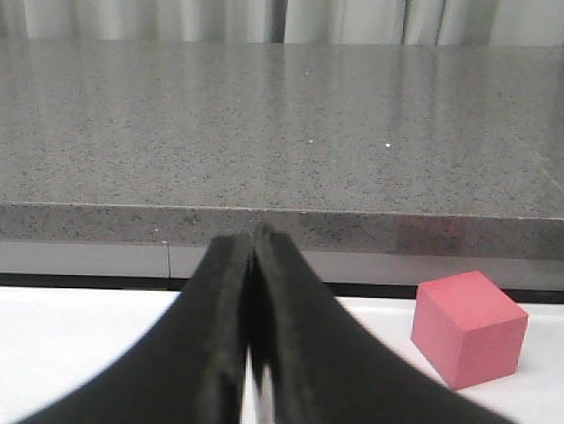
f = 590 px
<question>Set the gripper width for the pink cube: how wide is it, in m?</question>
<answer>About 0.095 m</answer>
<question>How far is the pink cube from me, looking through this camera, in m?</question>
<answer>About 0.455 m</answer>
